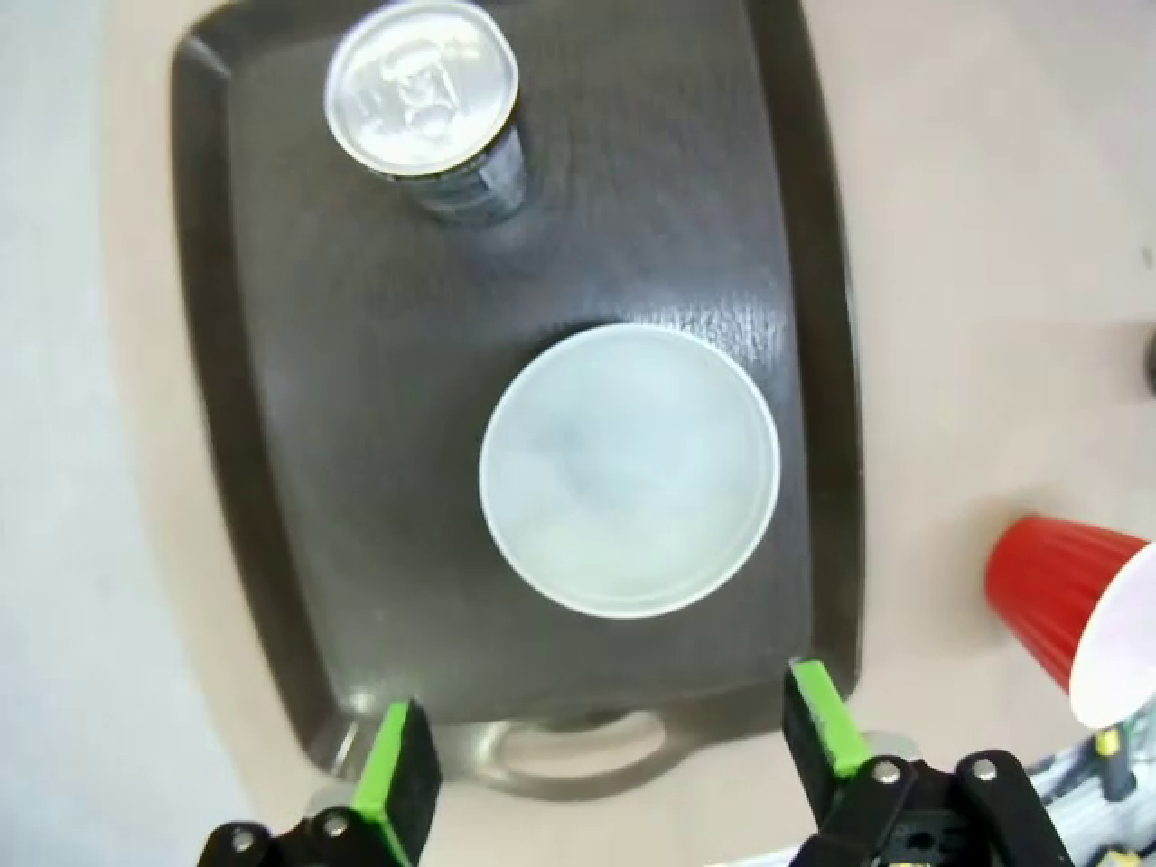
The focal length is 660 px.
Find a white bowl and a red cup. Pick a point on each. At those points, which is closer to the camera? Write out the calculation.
White bowl: at (627, 470), depth: about 27.2 cm
Red cup: at (1070, 586), depth: about 24.0 cm
Comparison: 24.0 < 27.2
Answer: red cup
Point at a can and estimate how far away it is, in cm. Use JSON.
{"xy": [423, 76], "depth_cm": 14.7}
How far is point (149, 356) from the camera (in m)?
0.27
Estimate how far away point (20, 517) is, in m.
0.28
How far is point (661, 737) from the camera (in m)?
0.31
